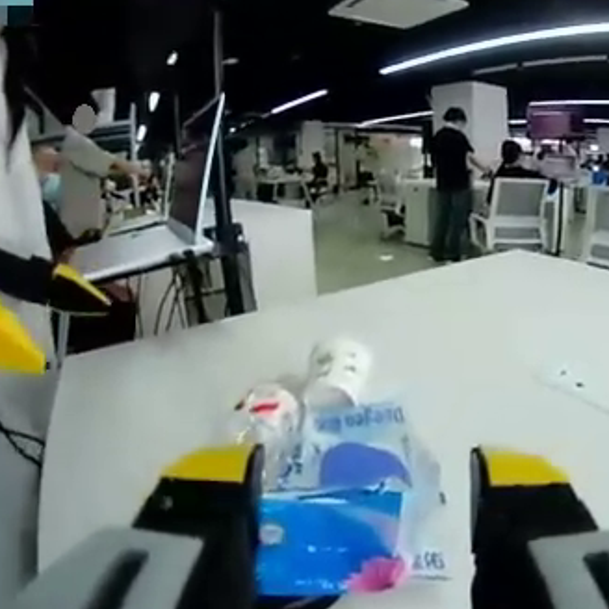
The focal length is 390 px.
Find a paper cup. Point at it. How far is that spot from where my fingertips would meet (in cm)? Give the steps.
Where the fingertips would meet: at (392, 438), depth: about 12.8 cm
Paper cup: at (340, 361), depth: about 40.7 cm
Ahead = object depth - fingertip depth = 40.7 - 12.8 = 27.9 cm
Right of the fingertips: about -3.1 cm
Down from the fingertips: about 3.2 cm
Straight-line distance = sqrt(ahead^2 + right^2 + down^2) = sqrt(27.9^2 + (-3.1)^2 + 3.2^2) = 28.3 cm
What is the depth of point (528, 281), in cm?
82.8
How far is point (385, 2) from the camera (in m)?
2.77
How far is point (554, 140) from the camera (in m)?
3.20
